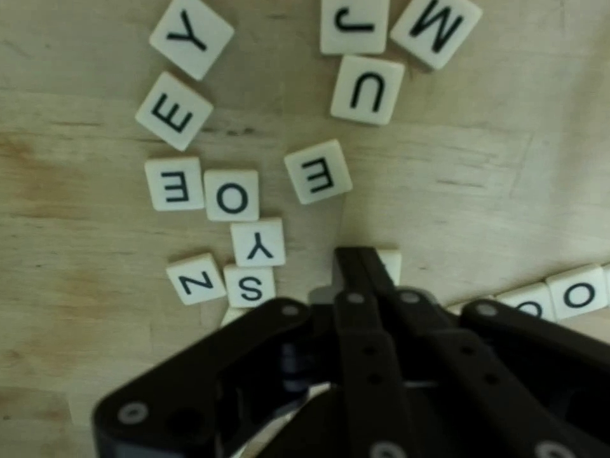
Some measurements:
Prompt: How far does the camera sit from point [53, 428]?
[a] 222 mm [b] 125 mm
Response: [a] 222 mm

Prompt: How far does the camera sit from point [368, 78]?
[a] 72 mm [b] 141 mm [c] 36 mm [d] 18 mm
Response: [b] 141 mm

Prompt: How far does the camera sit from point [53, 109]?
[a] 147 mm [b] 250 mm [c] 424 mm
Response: [a] 147 mm

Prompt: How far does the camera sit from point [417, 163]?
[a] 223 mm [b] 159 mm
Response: [b] 159 mm

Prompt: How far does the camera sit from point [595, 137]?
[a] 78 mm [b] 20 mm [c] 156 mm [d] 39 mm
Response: [c] 156 mm

